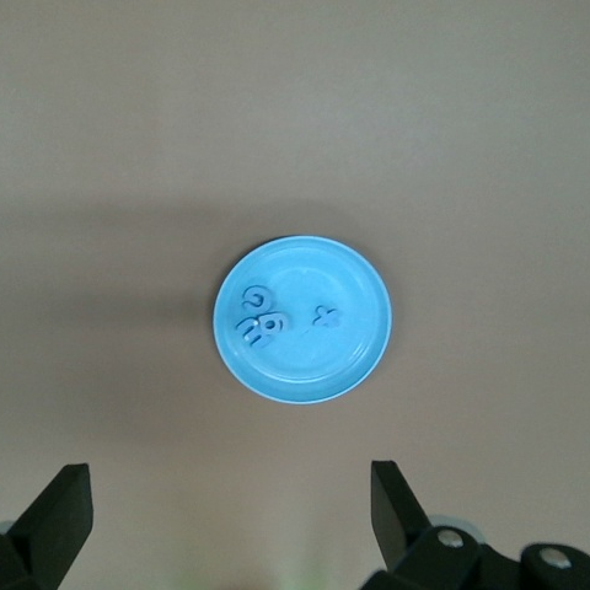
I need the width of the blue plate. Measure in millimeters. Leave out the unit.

197

